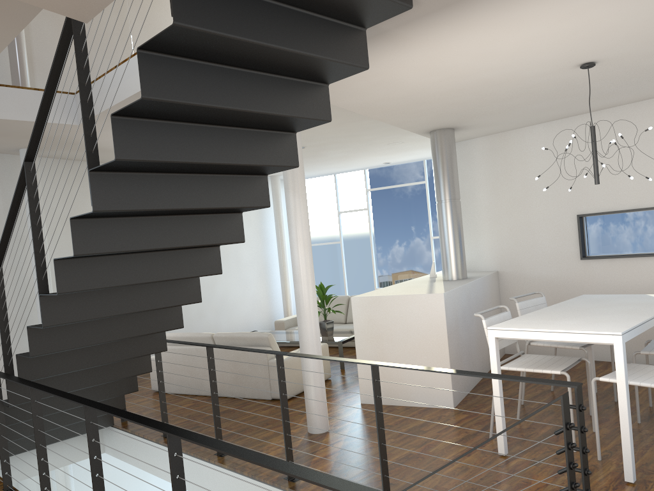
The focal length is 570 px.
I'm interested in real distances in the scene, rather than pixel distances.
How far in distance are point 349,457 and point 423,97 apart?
93.5 inches

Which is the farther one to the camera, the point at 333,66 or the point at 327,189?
the point at 327,189

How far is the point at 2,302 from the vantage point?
335cm

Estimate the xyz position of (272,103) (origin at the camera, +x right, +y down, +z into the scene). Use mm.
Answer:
(-224, -640, 2319)

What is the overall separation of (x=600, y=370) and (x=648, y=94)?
2257 mm

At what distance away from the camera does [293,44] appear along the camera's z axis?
2083 millimetres

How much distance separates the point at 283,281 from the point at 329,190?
179 centimetres

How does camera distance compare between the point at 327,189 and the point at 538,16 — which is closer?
the point at 538,16

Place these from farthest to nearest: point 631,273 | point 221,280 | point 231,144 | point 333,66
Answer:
point 221,280
point 631,273
point 231,144
point 333,66

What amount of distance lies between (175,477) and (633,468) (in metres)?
2.14

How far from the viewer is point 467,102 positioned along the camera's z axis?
4106 mm

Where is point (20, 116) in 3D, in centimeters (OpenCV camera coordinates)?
(-227, -107, 420)

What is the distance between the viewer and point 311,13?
2153 mm

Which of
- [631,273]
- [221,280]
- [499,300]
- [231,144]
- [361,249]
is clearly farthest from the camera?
[361,249]

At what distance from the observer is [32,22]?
5.65 meters

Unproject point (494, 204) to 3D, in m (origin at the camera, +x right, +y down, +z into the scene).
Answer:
(1.68, -0.56, 5.66)

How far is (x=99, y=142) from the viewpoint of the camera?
5.22 m

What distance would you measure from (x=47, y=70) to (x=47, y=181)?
1146mm

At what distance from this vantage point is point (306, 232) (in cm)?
383

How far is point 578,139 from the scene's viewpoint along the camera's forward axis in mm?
5039

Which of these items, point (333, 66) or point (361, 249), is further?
point (361, 249)

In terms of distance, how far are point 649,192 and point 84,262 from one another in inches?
171

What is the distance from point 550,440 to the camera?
3.34 meters
